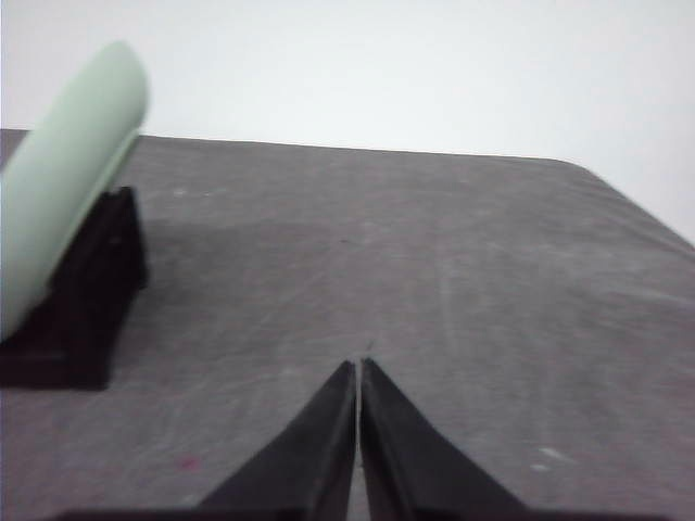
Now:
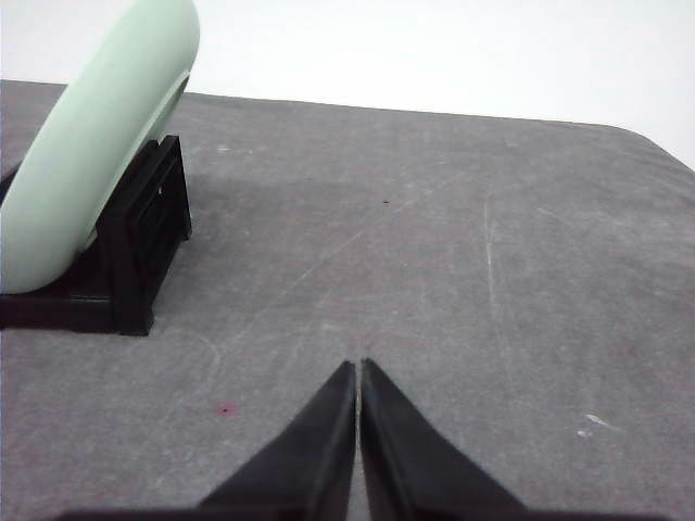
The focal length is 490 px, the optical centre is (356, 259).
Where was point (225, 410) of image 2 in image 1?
[186, 465]
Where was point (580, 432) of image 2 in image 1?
[536, 466]
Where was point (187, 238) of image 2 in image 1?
[144, 286]
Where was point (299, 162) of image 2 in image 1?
[258, 203]
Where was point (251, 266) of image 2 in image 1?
[211, 312]
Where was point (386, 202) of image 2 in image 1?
[344, 241]
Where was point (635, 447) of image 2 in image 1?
[589, 478]
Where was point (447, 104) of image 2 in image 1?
[402, 143]
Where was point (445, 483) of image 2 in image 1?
on the gripper
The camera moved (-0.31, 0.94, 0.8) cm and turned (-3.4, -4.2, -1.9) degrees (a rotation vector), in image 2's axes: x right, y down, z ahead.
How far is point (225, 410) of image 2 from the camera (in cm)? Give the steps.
Same point in image 1: (186, 465)
Lens distortion: small
Without the rotation = (186, 465) rotated by (3.4, 4.2, 1.9) degrees = (223, 423)
Shift in y = 423 - 410 = 13 px
Pixels from centre = 423 - 259 = 164 px
Depth = (focal length * move down - pixels from centre * move ahead) / shift = (490 * 0.94 - 164 * 0.8) / 13 = (460.6 - 131.2) / 13 = 329.4 / 13 = 25.3 cm
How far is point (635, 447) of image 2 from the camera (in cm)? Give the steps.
Same point in image 1: (589, 478)
Lens distortion: small
Without the rotation = (589, 478) rotated by (3.4, 4.2, 1.9) degrees = (621, 460)
Shift in x = 621 - 635 = -14 px
Pixels from centre = 621 - 356 = 265 px
Depth = (focal length * move right - pixels from centre * move ahead) / shift = (490 * (-0.31) - 265 * 0.8) / (-14) = (-151.9 - 212) / (-14) = -363.9 / (-14) = 26.0 cm
